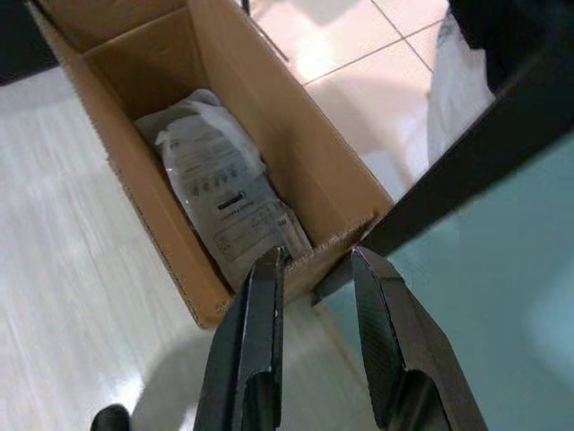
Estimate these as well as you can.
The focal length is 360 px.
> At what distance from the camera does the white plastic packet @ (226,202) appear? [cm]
About 64.2 cm
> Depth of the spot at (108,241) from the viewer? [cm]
About 73.4 cm
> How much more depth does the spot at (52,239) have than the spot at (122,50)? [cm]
About 20.8 cm
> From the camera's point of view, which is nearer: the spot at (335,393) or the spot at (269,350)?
The spot at (269,350)
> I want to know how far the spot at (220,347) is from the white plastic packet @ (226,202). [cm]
About 57.8 cm
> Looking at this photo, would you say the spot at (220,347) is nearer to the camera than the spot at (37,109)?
Yep
